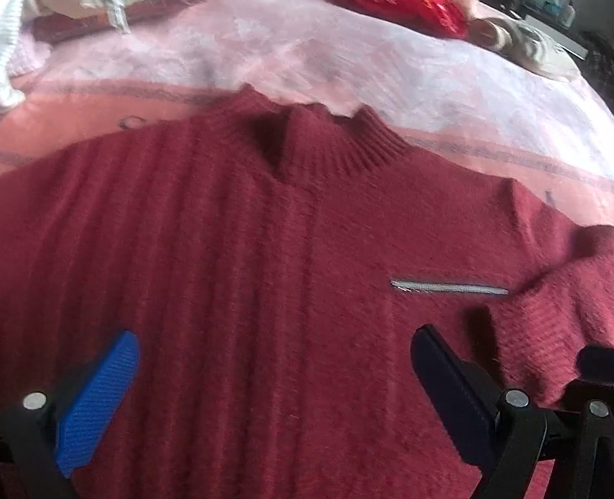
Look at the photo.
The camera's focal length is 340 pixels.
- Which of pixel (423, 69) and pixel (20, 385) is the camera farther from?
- Pixel (423, 69).
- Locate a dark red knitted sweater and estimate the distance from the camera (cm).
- (220, 275), 17.9 centimeters
